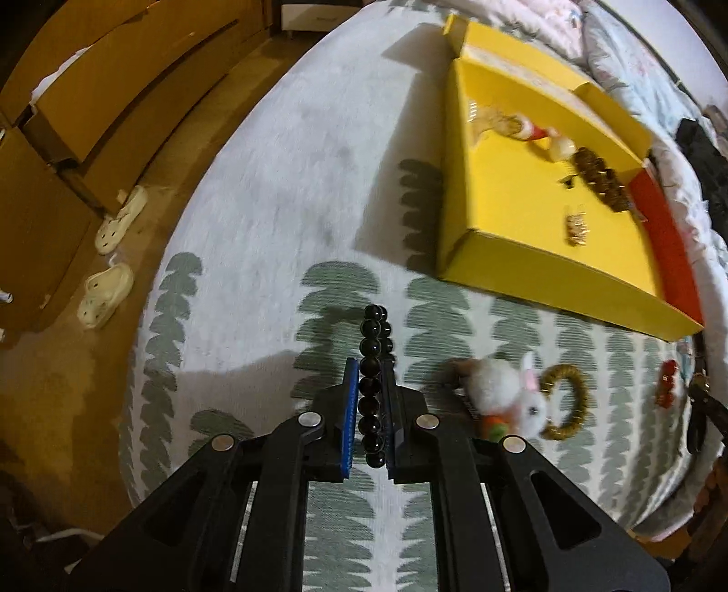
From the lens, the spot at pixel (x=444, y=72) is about 25.8cm away.
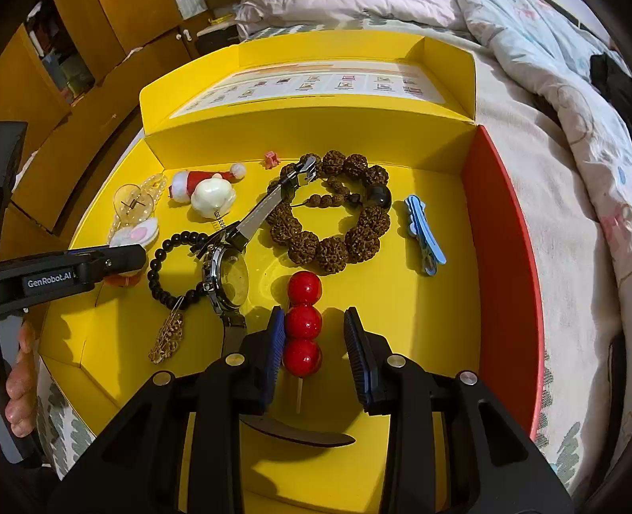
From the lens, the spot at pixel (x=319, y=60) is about 28.1cm away.
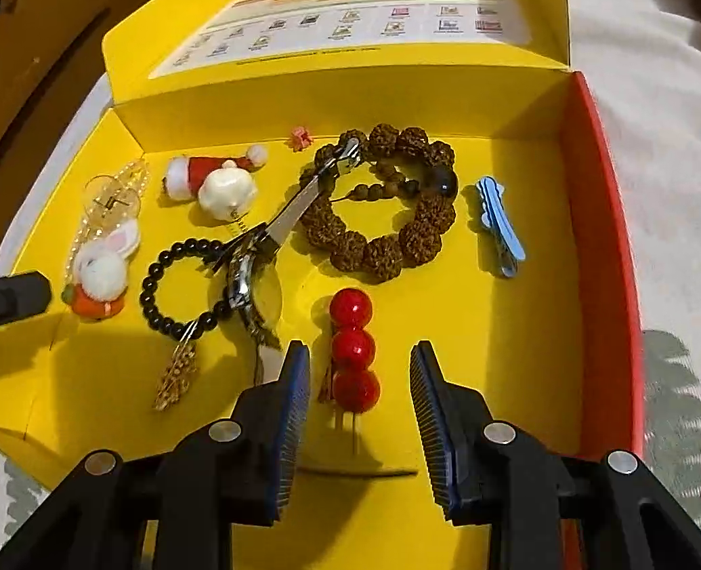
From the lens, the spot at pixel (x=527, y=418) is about 15.8cm away.
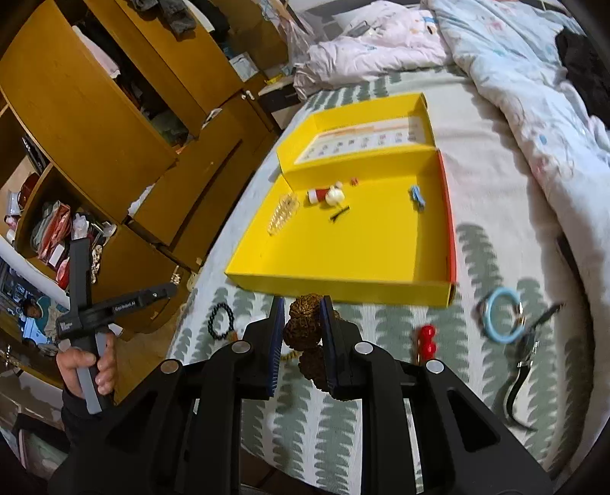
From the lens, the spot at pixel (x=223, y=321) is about 39.3cm away.
